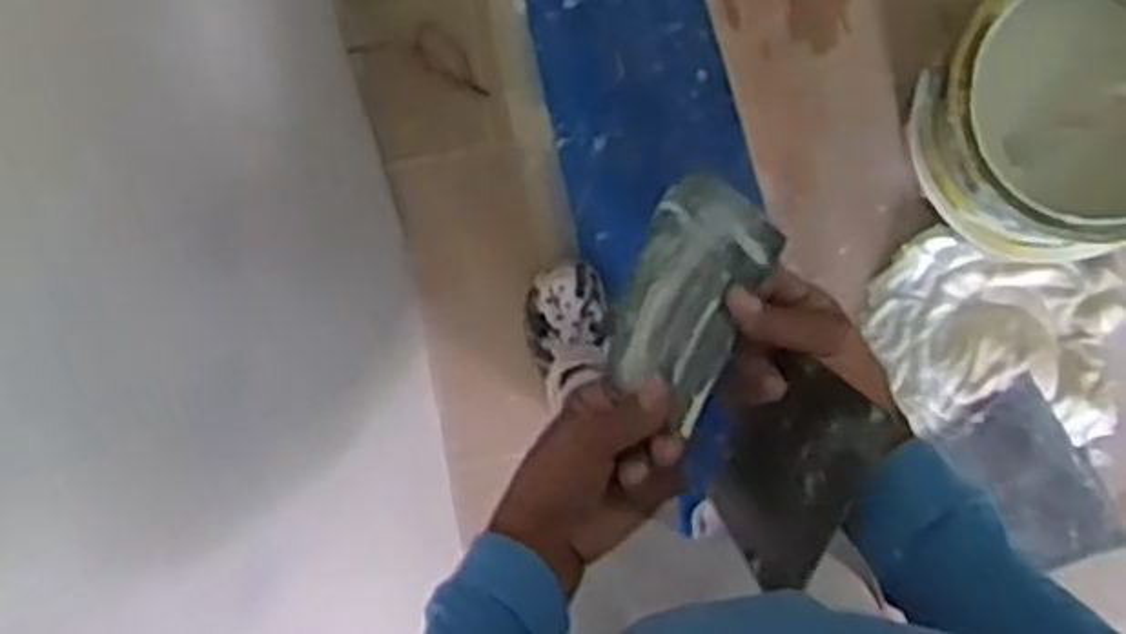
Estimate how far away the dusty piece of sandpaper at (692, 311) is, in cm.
65.3
